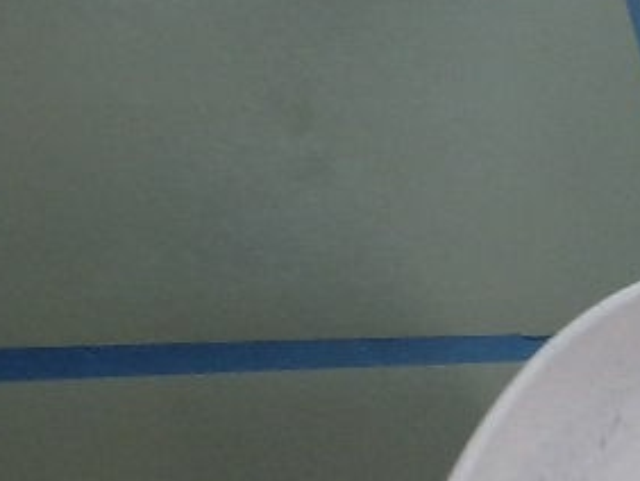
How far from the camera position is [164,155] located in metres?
0.353

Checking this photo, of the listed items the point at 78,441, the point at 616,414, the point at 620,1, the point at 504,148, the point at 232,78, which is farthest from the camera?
the point at 620,1

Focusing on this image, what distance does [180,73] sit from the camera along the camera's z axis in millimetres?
368

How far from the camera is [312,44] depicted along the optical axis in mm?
396

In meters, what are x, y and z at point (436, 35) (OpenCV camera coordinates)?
(0.046, -0.082, 0.424)

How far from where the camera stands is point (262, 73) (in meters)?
0.382

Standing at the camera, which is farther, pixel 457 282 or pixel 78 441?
pixel 457 282

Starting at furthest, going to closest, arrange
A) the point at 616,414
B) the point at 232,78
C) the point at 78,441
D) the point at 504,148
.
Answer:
the point at 504,148 → the point at 232,78 → the point at 78,441 → the point at 616,414

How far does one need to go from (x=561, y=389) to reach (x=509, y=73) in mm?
241

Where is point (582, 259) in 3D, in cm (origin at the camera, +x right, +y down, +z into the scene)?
(10.1, 0.8, 41.1)

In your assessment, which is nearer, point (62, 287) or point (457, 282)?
point (62, 287)

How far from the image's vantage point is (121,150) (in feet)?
1.139

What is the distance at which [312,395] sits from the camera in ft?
1.123

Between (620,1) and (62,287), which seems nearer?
(62,287)

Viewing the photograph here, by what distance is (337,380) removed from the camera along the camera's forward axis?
13.70 inches

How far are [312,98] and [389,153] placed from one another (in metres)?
0.035

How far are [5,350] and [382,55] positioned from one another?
7.30 inches

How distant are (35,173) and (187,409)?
0.290ft

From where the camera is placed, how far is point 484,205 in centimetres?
40.1

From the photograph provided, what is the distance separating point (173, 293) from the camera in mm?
336

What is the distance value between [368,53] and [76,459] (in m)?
0.192

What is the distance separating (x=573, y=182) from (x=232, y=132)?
144mm

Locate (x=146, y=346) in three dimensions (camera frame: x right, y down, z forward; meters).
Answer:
(-0.054, 0.033, 0.325)
